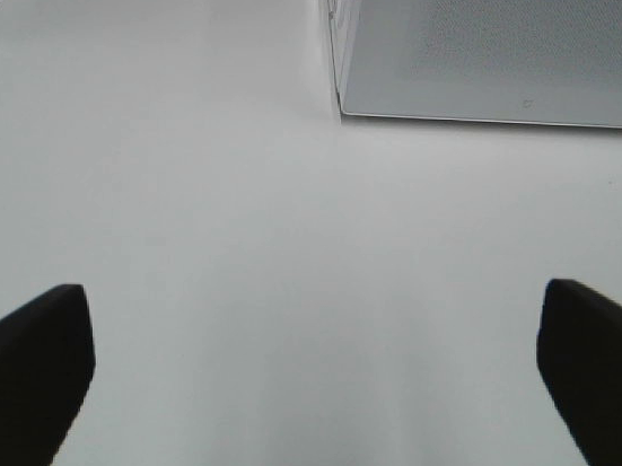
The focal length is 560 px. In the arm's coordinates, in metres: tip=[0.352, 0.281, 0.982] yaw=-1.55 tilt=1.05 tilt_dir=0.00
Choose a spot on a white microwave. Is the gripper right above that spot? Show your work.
White microwave: at (511, 22)
Going straight down, the gripper lands: below the image
Error right in the image ~ 0.170 m
Error up in the image ~ 0.334 m
Image right, in the arm's axes = (cos(yaw), sin(yaw)) = (cos(-1.55), sin(-1.55)) = (0.021, -1.000)
Image up, in the arm's axes = (-sin(yaw), cos(yaw)) = (1.000, 0.021)
Move = error right * image right + error up * image up = 0.170 * (0.021, -1.000) + 0.334 * (1.000, 0.021) = (0.338, -0.163) m
New position = tip + move = (0.352, 0.281) + (0.338, -0.163) = (0.690, 0.118) m
Length of the move = sqrt(0.338**2 + (-0.163)**2) = 0.375 m
Lined up (within 0.02 m)? 0.375 >= 0.02, so no
